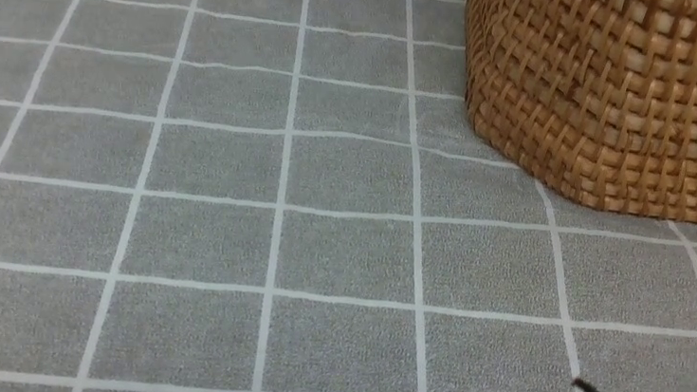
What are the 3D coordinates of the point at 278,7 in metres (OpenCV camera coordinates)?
(-0.031, -0.084, 0.386)

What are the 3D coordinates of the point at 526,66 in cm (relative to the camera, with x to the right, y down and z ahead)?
(6.3, -4.5, 30.5)

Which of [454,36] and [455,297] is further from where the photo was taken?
[454,36]

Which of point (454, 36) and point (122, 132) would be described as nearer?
point (122, 132)

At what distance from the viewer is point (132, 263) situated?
0.858 ft

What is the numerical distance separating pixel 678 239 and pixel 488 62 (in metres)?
0.094

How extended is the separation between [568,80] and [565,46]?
1.1 centimetres

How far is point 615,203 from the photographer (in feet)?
0.999

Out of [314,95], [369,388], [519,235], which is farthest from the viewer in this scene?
[314,95]

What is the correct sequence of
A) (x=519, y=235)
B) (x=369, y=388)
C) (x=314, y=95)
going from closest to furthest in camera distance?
1. (x=369, y=388)
2. (x=519, y=235)
3. (x=314, y=95)

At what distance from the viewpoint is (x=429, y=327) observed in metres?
0.259

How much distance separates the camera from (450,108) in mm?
346

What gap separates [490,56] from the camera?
32.4 cm

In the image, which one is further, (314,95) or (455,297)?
(314,95)

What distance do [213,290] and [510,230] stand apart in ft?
0.346

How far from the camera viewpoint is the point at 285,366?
9.47 inches

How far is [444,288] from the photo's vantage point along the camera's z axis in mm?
272

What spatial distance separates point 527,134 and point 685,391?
0.105m

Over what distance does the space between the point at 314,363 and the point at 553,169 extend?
0.390 feet

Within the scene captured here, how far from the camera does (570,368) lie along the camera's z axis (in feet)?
0.833

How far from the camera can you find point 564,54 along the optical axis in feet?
0.948

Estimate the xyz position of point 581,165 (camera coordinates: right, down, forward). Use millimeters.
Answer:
(81, -10, 298)

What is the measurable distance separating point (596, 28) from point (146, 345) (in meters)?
0.170
